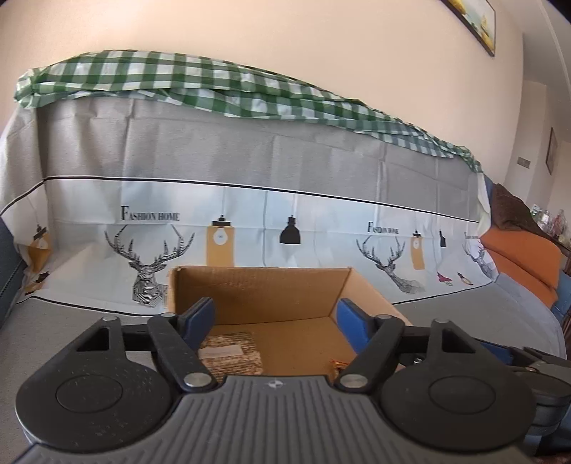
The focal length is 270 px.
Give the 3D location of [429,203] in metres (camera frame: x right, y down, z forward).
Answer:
(0.537, -0.127, 0.819)

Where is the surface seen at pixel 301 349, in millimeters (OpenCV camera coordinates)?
(35, 163, 369)

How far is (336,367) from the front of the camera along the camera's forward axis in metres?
0.337

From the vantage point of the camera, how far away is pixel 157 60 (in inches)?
16.82

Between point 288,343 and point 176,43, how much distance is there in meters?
0.731

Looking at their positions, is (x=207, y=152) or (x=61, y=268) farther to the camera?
(x=207, y=152)

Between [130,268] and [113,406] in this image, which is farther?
[130,268]

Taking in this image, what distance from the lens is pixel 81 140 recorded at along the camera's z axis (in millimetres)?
386

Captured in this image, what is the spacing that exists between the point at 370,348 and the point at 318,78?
780 mm

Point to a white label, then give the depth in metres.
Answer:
[228,353], 0.297 metres

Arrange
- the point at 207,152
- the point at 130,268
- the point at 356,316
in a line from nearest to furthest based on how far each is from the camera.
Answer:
the point at 356,316 < the point at 130,268 < the point at 207,152

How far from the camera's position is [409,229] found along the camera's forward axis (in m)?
0.779

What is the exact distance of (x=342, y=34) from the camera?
645 millimetres

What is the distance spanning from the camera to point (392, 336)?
0.082 meters

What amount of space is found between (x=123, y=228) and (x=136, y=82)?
29.6 centimetres

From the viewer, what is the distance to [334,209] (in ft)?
2.192

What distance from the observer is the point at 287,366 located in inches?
13.13

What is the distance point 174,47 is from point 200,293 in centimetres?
61.5
